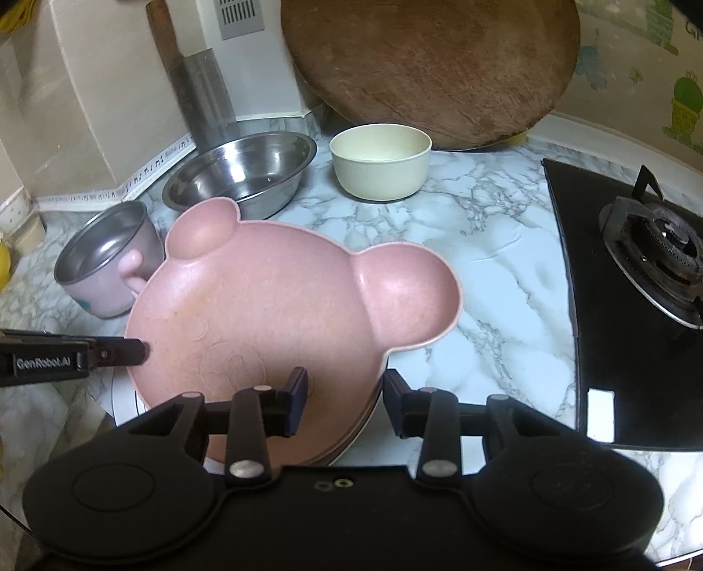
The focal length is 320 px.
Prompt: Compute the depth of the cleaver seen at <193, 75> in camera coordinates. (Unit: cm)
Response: 35.8 cm, roughly.

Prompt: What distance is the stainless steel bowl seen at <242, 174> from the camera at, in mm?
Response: Somewhere near 412 mm.

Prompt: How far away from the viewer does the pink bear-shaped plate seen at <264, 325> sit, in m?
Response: Depth: 0.199 m.

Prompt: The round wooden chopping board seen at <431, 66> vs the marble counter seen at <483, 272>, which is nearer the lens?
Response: That would be the marble counter.

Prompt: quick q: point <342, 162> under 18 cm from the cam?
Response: no

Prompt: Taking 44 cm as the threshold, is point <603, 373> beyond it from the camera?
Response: no

